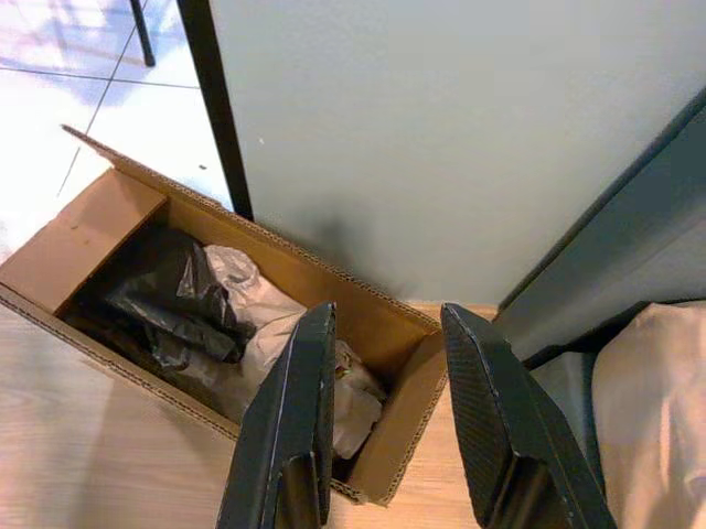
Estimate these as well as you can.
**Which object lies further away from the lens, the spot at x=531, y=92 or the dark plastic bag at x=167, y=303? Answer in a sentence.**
The dark plastic bag at x=167, y=303 is the farther one.

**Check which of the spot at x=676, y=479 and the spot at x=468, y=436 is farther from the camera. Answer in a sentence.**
The spot at x=676, y=479 is deeper.

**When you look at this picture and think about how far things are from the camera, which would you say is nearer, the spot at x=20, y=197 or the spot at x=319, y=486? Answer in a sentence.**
The spot at x=319, y=486 is nearer the lens.

